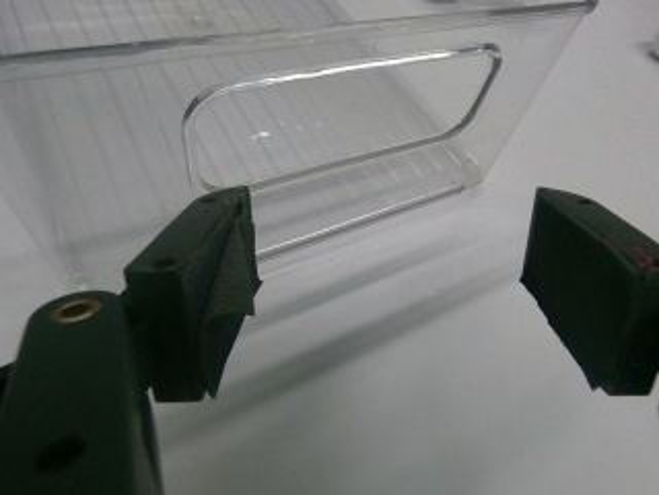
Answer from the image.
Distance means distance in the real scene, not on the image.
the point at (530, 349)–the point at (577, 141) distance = 127 millimeters.
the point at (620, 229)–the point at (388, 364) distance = 77 millimeters.
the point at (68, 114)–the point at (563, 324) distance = 101 millimeters.
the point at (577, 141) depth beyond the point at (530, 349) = 70 millimeters.
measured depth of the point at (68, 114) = 78 millimeters.
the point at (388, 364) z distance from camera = 135 millimeters.
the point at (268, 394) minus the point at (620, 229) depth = 46 millimeters.
